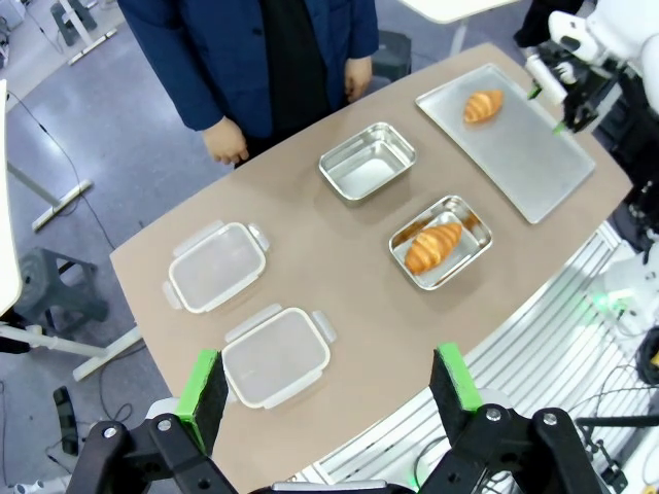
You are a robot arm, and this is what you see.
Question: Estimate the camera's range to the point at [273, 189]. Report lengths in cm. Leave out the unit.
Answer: 78.1

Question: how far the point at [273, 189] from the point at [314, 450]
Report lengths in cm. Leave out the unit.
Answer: 52.6

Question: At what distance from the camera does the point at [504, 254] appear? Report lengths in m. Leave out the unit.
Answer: 0.714

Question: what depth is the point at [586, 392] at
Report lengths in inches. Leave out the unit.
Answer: 28.6

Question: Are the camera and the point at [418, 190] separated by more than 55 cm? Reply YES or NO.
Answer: YES

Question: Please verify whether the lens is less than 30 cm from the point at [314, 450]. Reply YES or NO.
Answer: NO

